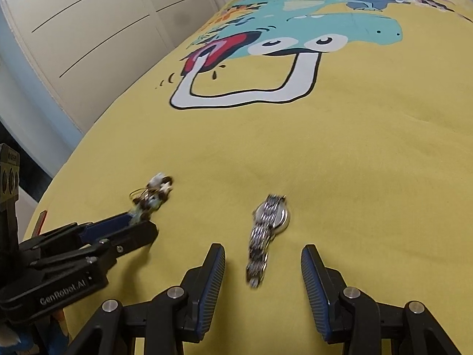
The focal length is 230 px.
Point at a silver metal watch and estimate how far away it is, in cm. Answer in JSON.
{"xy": [267, 231], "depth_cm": 13.6}
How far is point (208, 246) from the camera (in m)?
0.146
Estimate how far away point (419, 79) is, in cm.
16.7
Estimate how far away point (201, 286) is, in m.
0.080
